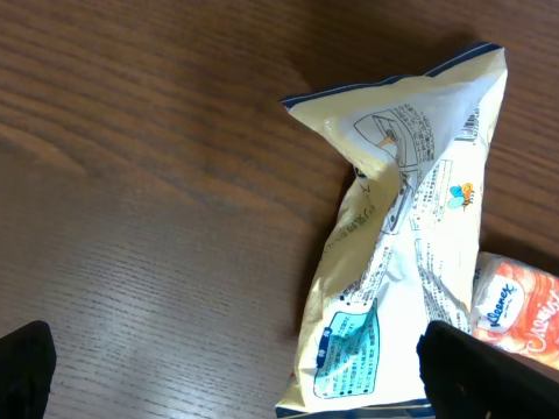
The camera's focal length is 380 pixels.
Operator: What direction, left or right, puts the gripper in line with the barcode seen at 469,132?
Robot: Right.
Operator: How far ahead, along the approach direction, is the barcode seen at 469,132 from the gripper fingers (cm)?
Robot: About 12.6 cm.
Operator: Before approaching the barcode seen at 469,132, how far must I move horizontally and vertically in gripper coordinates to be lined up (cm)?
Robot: 12.6 cm to the right / 2.2 cm up.
